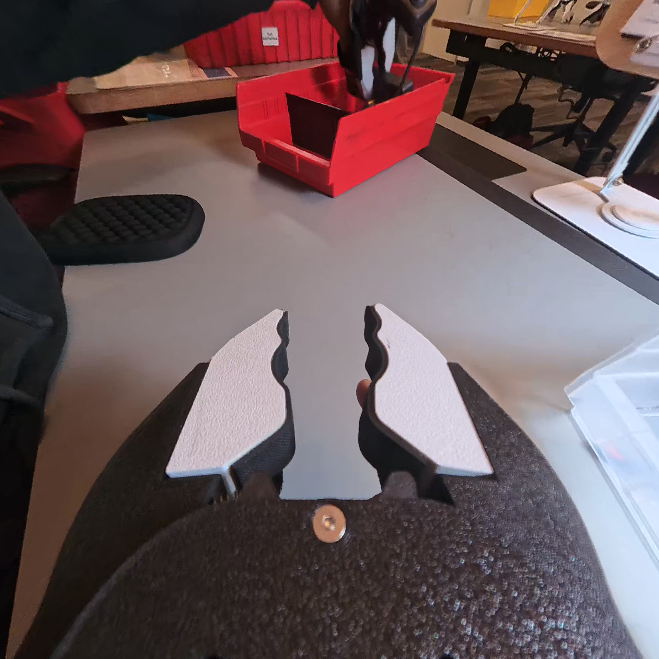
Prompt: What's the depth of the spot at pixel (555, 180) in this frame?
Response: 450 mm.

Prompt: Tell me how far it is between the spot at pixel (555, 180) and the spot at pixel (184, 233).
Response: 570 mm.

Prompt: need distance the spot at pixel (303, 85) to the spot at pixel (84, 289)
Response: 478 mm.

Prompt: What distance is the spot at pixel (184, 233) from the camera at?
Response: 334 mm.

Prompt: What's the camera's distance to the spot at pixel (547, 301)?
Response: 290 mm.

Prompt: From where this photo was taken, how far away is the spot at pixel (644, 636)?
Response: 146 mm.

